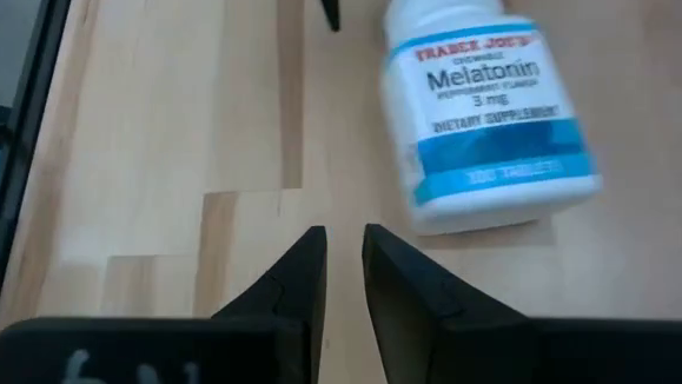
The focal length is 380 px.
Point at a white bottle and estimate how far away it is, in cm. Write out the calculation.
Location: (497, 167)
Edges: (388, 121), (556, 72)
Size in pixels = sqrt((556 - 388)**2 + (121 - 72)**2) = 175 px
Actual size ~ 5.0 cm
Distance = focal length * actual size / size in pixels = 380 * 5.0 / 175 = 10.9 cm
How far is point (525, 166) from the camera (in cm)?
10.2
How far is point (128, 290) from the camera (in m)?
0.16
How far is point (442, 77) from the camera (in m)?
0.11
